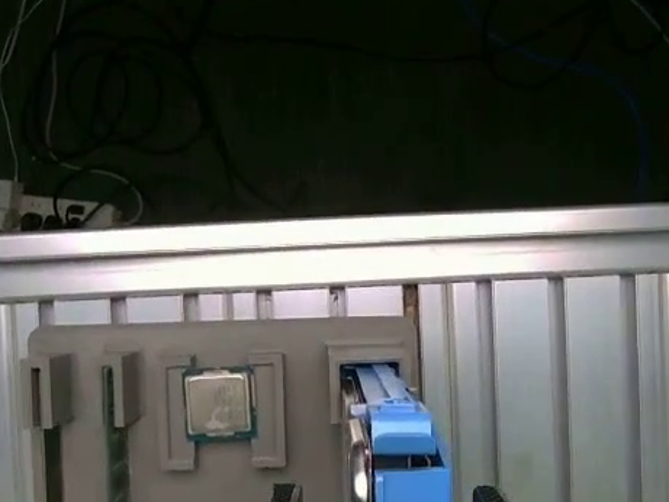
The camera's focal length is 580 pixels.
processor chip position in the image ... (221, 402)
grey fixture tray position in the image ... (293, 335)
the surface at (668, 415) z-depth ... 12.2 inches
